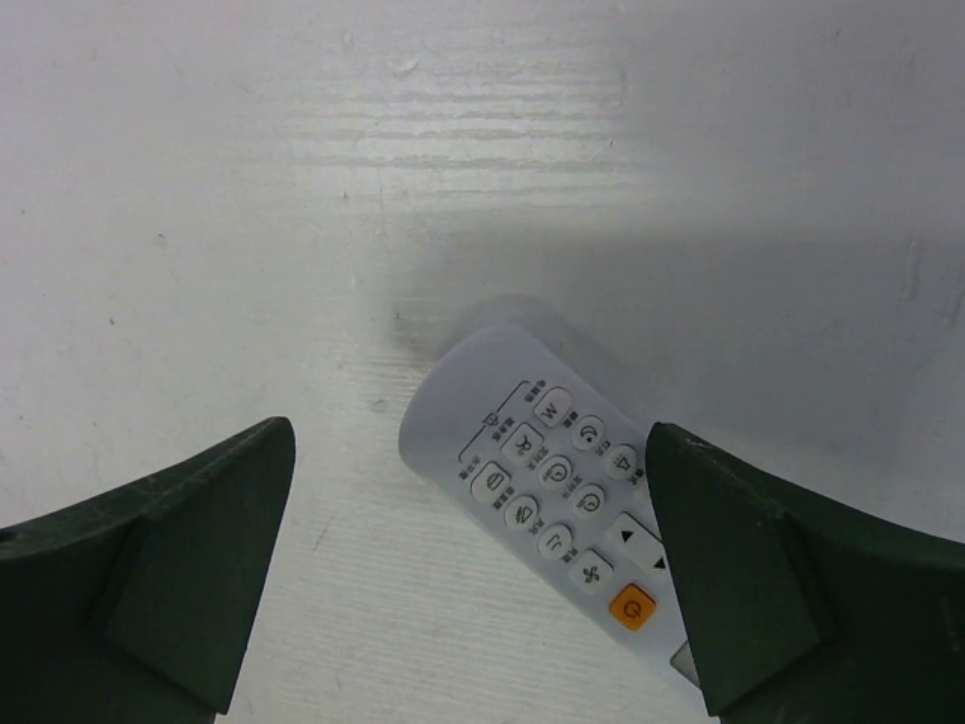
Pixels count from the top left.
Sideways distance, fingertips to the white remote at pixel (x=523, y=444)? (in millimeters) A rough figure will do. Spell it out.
fourteen millimetres right
